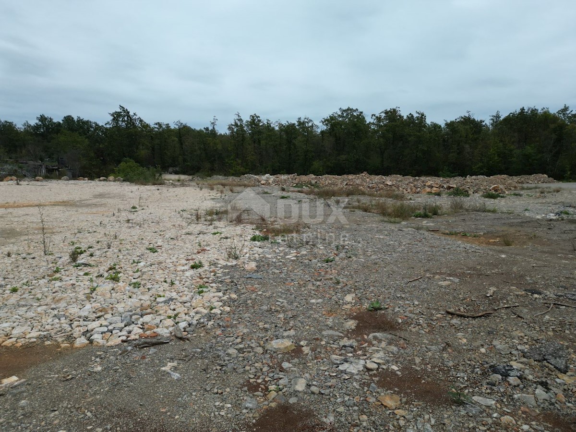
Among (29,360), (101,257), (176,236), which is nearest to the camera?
(29,360)

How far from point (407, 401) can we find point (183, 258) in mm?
5021

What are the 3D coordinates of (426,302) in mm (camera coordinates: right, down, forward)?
(1948, 1223, 4570)

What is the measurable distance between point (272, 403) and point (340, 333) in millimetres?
1363

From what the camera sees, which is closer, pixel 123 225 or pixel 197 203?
pixel 123 225

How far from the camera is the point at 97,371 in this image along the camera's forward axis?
10.5 ft

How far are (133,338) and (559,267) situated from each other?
6.87 metres

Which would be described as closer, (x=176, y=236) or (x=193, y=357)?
(x=193, y=357)

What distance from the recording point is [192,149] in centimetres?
4538

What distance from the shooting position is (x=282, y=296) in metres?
4.94

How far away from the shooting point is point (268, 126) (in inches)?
1725

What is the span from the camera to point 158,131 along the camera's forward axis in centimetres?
4575

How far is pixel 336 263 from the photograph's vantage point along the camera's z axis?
6465 millimetres

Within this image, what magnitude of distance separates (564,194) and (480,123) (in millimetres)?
23786

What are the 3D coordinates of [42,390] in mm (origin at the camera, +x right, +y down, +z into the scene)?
(-2201, 1560, 2902)

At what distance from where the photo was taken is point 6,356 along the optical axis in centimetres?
343

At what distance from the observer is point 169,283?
17.4 feet

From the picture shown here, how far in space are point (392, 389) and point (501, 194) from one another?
2020 cm

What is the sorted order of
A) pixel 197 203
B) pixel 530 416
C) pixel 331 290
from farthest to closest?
pixel 197 203
pixel 331 290
pixel 530 416

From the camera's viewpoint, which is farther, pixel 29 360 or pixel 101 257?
pixel 101 257

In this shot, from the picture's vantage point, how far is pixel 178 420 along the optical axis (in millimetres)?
2590

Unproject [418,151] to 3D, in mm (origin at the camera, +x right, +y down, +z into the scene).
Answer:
(14456, -7135, 35781)

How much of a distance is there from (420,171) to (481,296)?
3483cm
